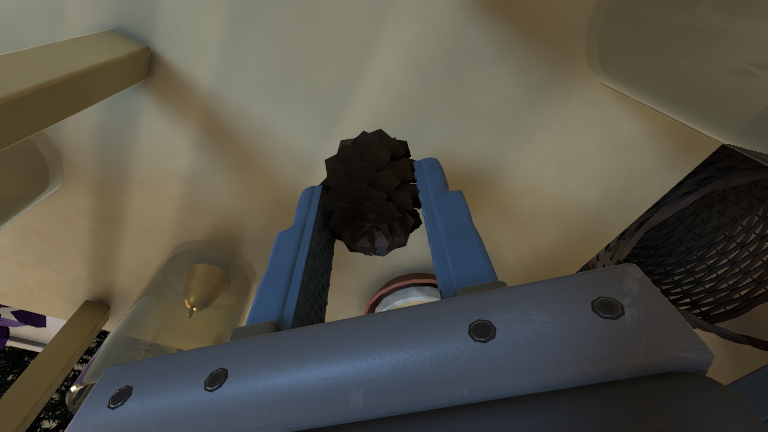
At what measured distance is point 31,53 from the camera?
150 mm

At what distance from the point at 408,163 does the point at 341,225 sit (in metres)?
0.035

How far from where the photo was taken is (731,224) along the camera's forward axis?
23.88 inches

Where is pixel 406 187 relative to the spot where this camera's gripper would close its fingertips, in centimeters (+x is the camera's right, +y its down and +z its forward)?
(1.3, 0.0, -1.6)

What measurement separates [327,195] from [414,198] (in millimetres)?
34

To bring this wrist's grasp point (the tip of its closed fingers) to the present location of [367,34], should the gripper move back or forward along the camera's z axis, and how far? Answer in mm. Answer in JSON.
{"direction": "forward", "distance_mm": 55}

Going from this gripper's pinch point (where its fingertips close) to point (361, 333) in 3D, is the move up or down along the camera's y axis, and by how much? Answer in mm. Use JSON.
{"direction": "down", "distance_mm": 33}

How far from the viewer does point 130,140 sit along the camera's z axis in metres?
0.242

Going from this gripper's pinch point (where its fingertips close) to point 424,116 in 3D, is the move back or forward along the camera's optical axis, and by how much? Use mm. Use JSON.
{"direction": "forward", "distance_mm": 85}

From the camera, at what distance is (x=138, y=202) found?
0.886 feet

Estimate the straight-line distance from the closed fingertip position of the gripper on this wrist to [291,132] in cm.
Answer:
11.6

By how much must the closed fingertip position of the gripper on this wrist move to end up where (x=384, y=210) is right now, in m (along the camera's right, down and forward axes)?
(0.005, 0.009, -0.022)

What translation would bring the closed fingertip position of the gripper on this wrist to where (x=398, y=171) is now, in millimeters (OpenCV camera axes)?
(10, -7, -13)

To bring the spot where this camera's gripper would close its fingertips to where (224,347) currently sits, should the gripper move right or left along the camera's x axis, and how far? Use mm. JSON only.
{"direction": "left", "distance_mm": 28}

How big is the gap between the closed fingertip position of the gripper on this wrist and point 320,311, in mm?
60

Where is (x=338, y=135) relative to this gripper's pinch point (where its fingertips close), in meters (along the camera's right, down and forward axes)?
(-0.027, -0.045, 0.090)

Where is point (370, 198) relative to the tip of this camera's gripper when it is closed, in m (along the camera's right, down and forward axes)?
(-0.001, 0.004, -0.020)

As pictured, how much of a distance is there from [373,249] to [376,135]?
2.33 inches

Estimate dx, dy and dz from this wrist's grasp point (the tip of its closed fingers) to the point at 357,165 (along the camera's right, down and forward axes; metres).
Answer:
(-0.006, -0.009, -0.020)

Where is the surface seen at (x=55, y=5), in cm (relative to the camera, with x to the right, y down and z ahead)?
(-18.2, -11.7, 19.6)
